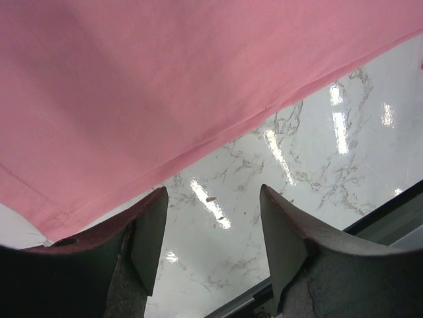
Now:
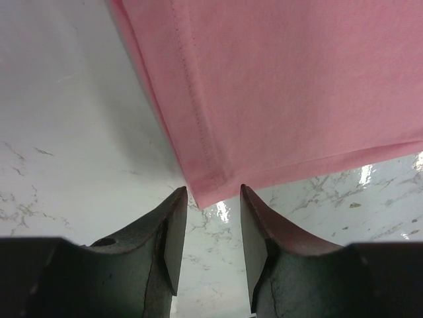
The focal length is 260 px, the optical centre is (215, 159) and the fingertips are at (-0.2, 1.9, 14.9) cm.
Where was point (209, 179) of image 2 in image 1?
[52, 219]
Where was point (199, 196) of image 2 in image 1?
[49, 234]
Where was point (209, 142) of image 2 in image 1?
[33, 194]
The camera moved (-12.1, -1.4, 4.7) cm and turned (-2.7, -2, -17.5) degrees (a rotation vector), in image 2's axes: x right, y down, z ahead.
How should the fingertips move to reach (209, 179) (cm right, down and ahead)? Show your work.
In image 1: (52, 219)
Lens distortion: small
With the camera's turn undone = (52, 219) rotated by (2.7, 2, 17.5) degrees = (57, 156)
Disparity in x = 57 - 209 = -152 px
Pixels from centre = 57 - 215 = -158 px
Depth = (focal length × move right - pixels from centre × move ahead) / disparity = (260 × (-12.1) - (-158) × 4.7) / (-152) = (-3146 - (-742.6)) / (-152) = -2403.4 / (-152) = 15.8 cm
Right of the camera = (x - centre x) × depth / focal length = (209 - 215) × 15.8 / 260 = -0.4 cm
Down from the camera = (y - centre y) × depth / focal length = (179 - 159) × 15.8 / 260 = 1.2 cm
Offset = (right, down, depth) - fingertips = (-0.4, 1.2, 15.8) - (-0.2, 1.9, 14.9) = (-0.2, -0.7, 0.9) cm
Is that point where the fingertips would close? maybe
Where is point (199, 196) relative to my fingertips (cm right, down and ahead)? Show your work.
In image 1: (49, 234)
Lens distortion: small
With the camera's turn undone = (49, 234) rotated by (2.7, 2, 17.5) degrees = (50, 169)
Disparity in x = 50 - 199 = -149 px
Pixels from centre = 50 - 215 = -165 px
Depth = (focal length × move right - pixels from centre × move ahead) / disparity = (260 × (-12.1) - (-165) × 4.7) / (-149) = (-3146 - (-775.5)) / (-149) = -2370.5 / (-149) = 15.9 cm
Right of the camera = (x - centre x) × depth / focal length = (199 - 215) × 15.9 / 260 = -1.0 cm
Down from the camera = (y - centre y) × depth / focal length = (196 - 159) × 15.9 / 260 = 2.3 cm
Offset = (right, down, depth) - fingertips = (-1.0, 2.3, 15.9) - (-0.2, 1.9, 14.9) = (-0.8, 0.4, 1.0) cm
Is that point where the fingertips would close? yes
